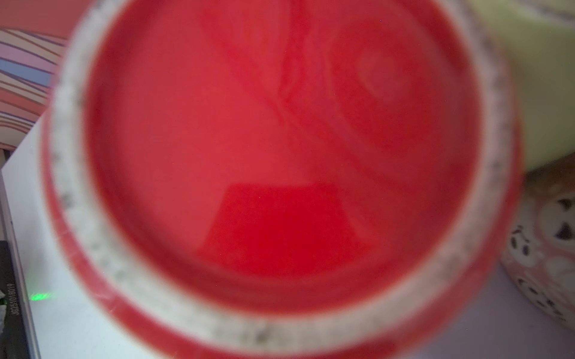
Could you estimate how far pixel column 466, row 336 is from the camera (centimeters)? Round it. 11
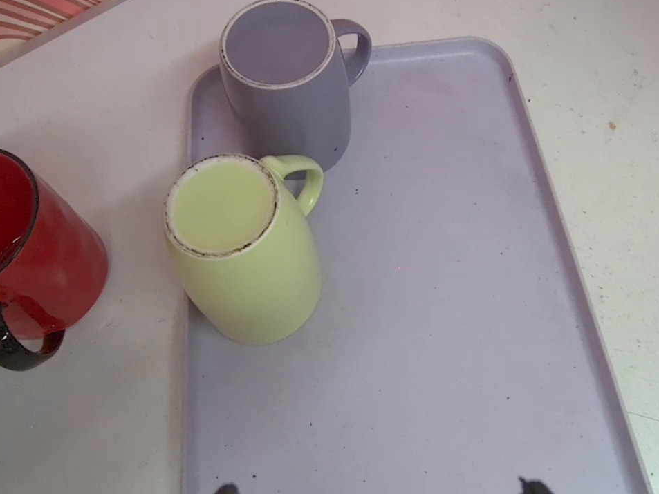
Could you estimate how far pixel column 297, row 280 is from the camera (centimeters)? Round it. 28
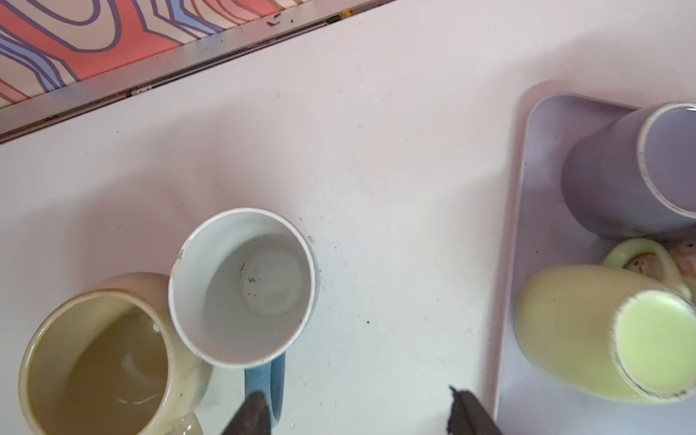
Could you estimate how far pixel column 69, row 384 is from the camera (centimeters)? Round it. 28
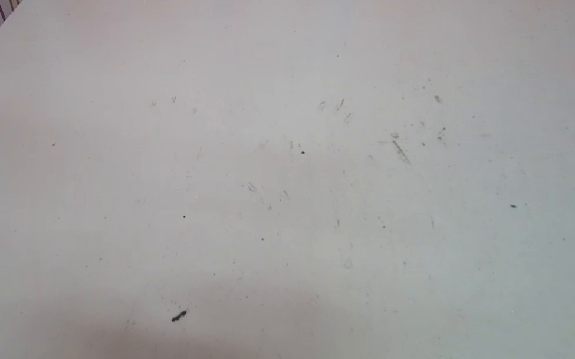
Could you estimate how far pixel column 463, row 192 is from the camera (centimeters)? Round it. 23
